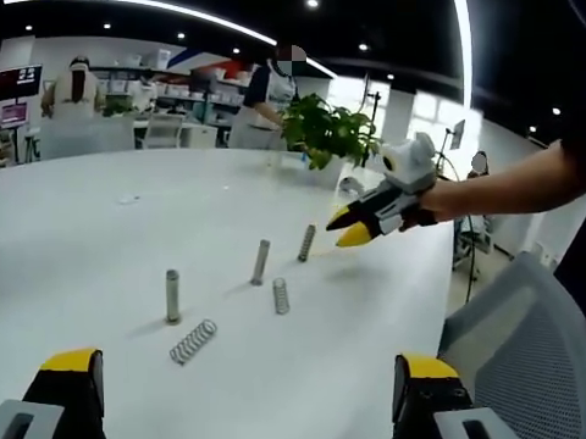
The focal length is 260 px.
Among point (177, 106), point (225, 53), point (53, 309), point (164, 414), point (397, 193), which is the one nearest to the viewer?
point (164, 414)

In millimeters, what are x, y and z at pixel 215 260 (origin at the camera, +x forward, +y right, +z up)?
(337, -105, -56)

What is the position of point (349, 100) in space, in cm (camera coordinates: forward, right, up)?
(516.3, 131.1, 260.1)

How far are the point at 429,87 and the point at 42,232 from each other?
5.689m

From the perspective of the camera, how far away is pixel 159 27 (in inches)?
136.27

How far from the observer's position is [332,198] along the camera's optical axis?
0.823 meters

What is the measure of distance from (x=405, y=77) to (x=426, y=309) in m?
5.409

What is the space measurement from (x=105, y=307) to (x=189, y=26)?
566.4 cm

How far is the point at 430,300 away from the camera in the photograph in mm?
366

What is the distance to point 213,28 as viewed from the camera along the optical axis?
4058mm

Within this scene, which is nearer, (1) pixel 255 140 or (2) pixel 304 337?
(2) pixel 304 337

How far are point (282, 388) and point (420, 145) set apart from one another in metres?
0.318

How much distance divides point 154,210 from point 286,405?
0.416 metres

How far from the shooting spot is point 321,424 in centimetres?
15.4

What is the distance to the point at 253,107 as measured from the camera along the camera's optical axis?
1.502 m

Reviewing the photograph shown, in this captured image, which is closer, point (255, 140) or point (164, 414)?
point (164, 414)

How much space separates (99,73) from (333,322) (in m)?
5.349

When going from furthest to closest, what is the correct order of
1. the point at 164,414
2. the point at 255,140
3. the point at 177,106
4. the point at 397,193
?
the point at 177,106, the point at 255,140, the point at 397,193, the point at 164,414

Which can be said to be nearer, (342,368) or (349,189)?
(342,368)

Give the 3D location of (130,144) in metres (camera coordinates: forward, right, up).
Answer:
(0.985, -0.736, 0.365)

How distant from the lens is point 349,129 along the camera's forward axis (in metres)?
0.863

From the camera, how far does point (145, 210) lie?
1.420ft

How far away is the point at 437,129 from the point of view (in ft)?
14.267
